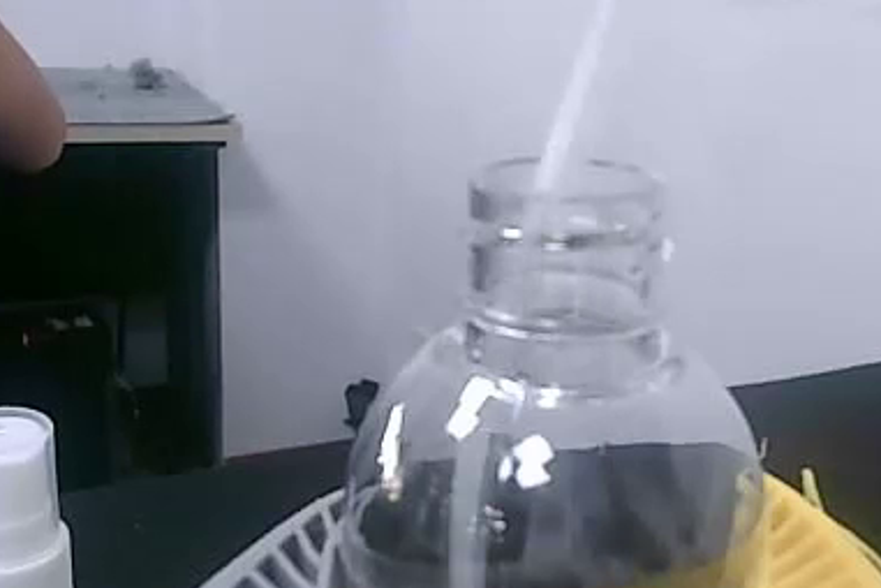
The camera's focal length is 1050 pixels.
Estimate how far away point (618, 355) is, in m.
0.103
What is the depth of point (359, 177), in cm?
174.0
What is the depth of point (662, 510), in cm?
9.9
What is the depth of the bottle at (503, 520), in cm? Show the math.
Real span ≈ 4.2 cm
Opposite edges: (343, 520), (759, 520)
Apparent span = 759 - 343 = 416 px
Distance from the camera = focal length * real span / apparent span = 1050 * 4.2 / 416 = 10.6 cm
